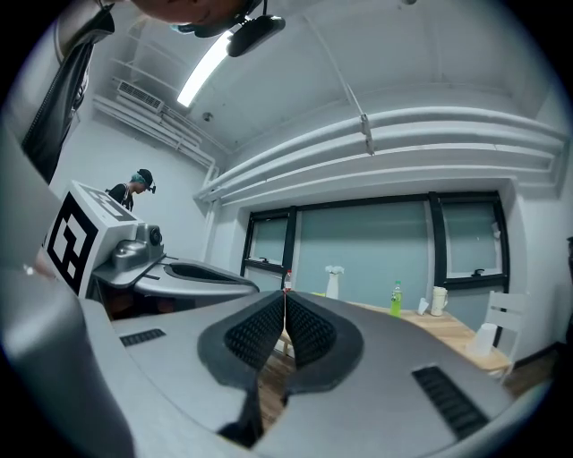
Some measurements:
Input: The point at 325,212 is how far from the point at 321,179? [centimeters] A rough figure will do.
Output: Approx. 44 cm.
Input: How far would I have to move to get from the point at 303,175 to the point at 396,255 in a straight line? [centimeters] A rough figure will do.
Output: Approx. 132 cm.
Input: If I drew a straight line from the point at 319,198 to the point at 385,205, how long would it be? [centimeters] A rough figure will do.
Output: Approx. 76 cm.
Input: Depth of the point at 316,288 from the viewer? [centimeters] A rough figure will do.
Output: Approx. 149 cm.
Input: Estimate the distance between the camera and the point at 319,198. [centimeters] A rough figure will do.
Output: Approx. 156 cm.
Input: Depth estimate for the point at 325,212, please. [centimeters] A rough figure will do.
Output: Approx. 170 cm.
